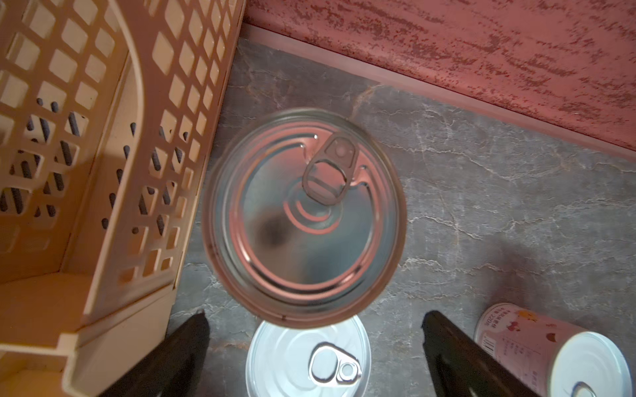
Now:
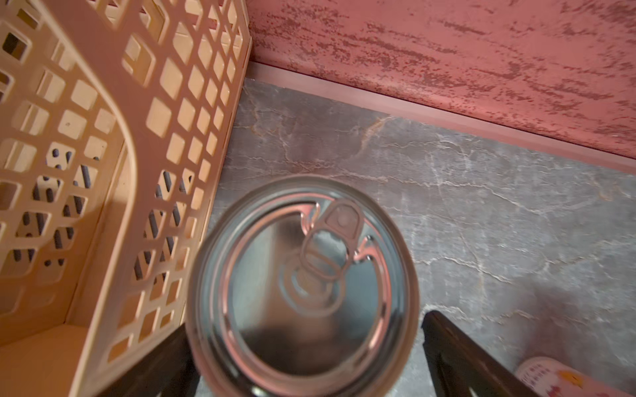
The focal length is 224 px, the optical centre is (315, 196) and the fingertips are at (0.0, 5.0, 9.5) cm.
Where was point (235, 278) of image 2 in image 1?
[245, 197]
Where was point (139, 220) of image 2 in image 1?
[145, 153]
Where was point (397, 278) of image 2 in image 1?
[388, 203]
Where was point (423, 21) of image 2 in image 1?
out of view
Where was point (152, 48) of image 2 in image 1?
out of view
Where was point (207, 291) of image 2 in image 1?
[220, 209]
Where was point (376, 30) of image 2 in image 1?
out of view
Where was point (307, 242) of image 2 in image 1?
[309, 170]
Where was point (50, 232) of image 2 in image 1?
[44, 175]
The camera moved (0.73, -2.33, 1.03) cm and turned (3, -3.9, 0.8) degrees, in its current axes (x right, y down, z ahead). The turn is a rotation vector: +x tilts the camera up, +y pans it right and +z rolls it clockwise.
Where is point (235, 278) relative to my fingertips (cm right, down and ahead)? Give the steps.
Match in image 1: (245, 197)
Lens distortion: small, but non-square pixels can throw off triangulation
Depth ≈ 8.5 cm
Right of the camera ≈ -3.0 cm
Down from the camera ≈ 2.9 cm
From the fingertips = (right, down, depth) - fingertips = (-3.0, 2.9, 8.5) - (0.0, 5.0, 9.5) = (-3.0, -2.1, -1.0) cm
If I closed now, would that point be between the fingertips? no
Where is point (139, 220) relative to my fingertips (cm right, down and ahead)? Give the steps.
Match in image 1: (145, 153)
Lens distortion: small, but non-square pixels can throw off triangulation
Depth ≈ 10.8 cm
Right of the camera = (x - centre x) × depth / focal length = (139 - 315) × 10.8 / 224 = -8.5 cm
Down from the camera = (y - centre y) × depth / focal length = (220 - 196) × 10.8 / 224 = 1.2 cm
From the fingertips = (right, down, depth) - fingertips = (-8.5, 1.2, 10.8) - (0.0, 5.0, 9.5) = (-8.5, -3.8, 1.3) cm
If I closed now, would that point be between the fingertips? no
